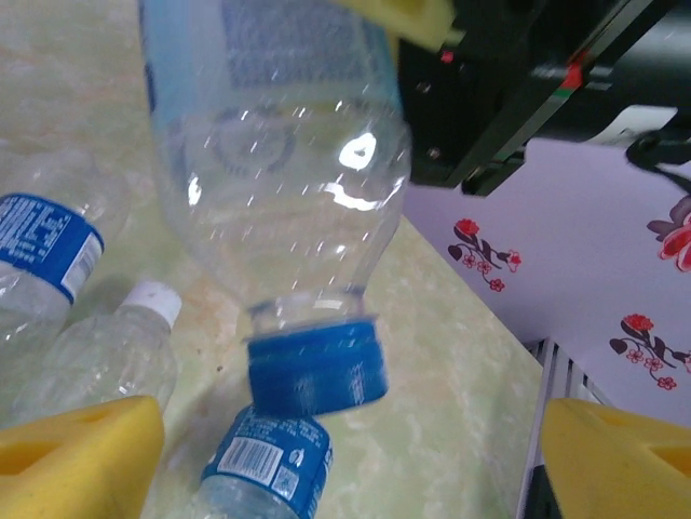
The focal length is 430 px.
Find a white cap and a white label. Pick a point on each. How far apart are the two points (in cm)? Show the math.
White cap: pixel (154, 296), depth ≈ 24.1 cm
White label: pixel (639, 119), depth ≈ 11.7 cm
Offset across the image ≈ 20.0 cm
Depth offset = 24.1 - 11.7 = 12.4 cm
Total distance = √(offset across the image² + depth offset²) = √(20.0² + 12.4²) = 23.5 cm
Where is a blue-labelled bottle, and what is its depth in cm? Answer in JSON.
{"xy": [279, 127], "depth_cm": 9.6}
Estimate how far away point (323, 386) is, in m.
0.090
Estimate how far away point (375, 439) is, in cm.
33.0
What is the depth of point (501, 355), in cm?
50.1
